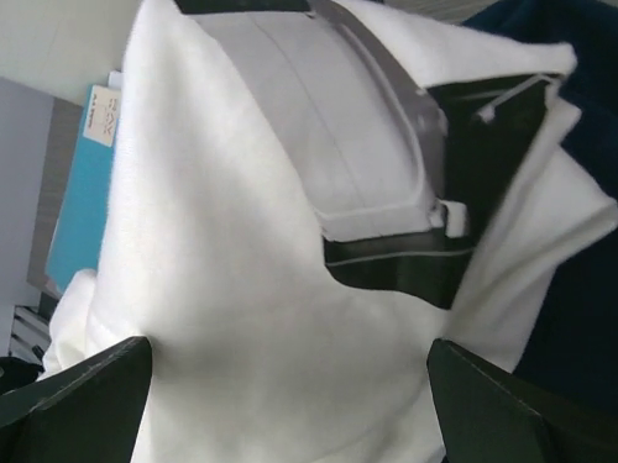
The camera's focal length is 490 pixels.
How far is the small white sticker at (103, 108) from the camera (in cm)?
53.5
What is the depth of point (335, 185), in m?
0.121
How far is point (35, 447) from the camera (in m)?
0.085
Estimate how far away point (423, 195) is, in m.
0.116
